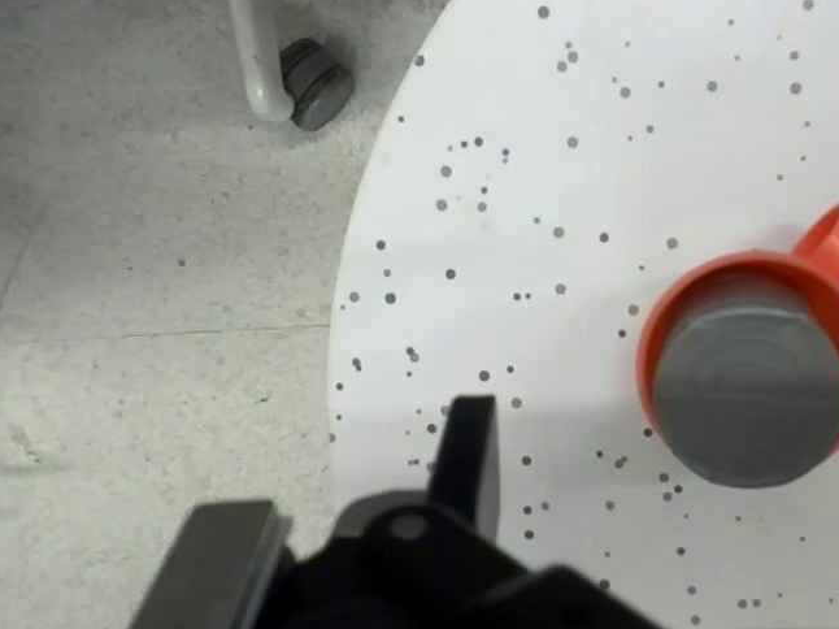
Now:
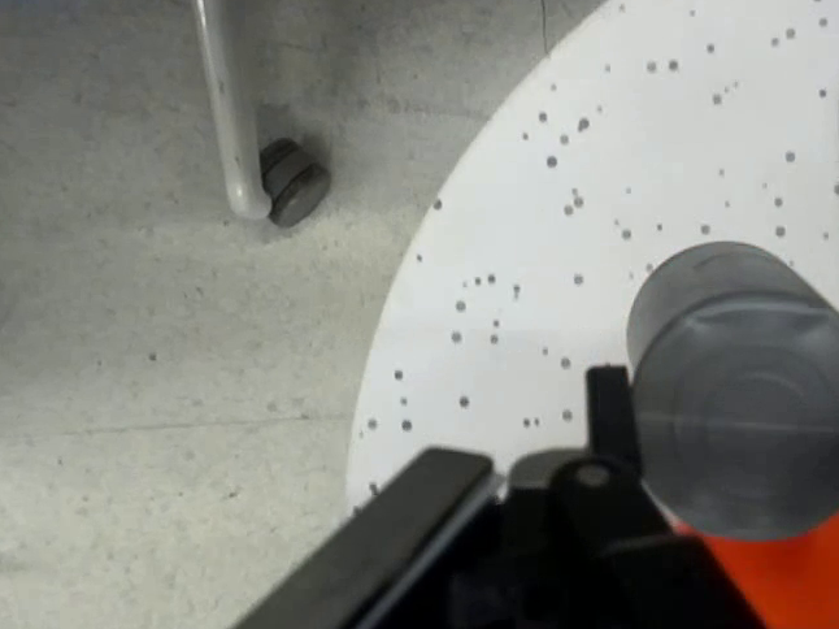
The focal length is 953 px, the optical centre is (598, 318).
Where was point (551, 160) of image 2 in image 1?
[542, 10]
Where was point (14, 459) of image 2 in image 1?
[52, 363]
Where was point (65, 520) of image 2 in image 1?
[103, 424]
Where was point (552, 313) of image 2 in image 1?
[544, 180]
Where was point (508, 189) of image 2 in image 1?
[496, 42]
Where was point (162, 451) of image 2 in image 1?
[194, 357]
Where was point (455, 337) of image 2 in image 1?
[440, 204]
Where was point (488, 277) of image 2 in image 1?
[475, 140]
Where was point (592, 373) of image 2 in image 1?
moved
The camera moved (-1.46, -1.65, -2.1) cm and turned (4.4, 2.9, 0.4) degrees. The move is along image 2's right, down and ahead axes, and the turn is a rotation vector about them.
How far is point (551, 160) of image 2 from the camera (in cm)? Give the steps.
In image 1: (542, 10)
Lens distortion: small
With the camera's turn undone = (542, 10) rotated by (-4.4, -2.9, -0.4) degrees = (493, 88)
Shift in y = 88 - 160 = -72 px
Pixels from centre = 88 - 318 = -230 px
Depth = (focal length * move down - pixels from centre * move ahead) / shift = (953 * (-1.65) - (-230) * (-2.1)) / (-72) = (-1572.45 - 483) / (-72) = -2055.45 / (-72) = 28.5 cm
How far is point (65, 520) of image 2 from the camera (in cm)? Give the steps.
In image 1: (103, 424)
Lens distortion: small
With the camera's turn undone = (103, 424) rotated by (-4.4, -2.9, -0.4) degrees = (35, 507)
Shift in x = 35 - 65 = -30 px
Pixels from centre = 35 - 598 = -563 px
Depth = (focal length * move right - pixels from centre * move ahead) / shift = (953 * (-1.46) - (-563) * (-2.1)) / (-30) = (-1391.38 - 1182.3) / (-30) = -2573.68 / (-30) = 85.8 cm
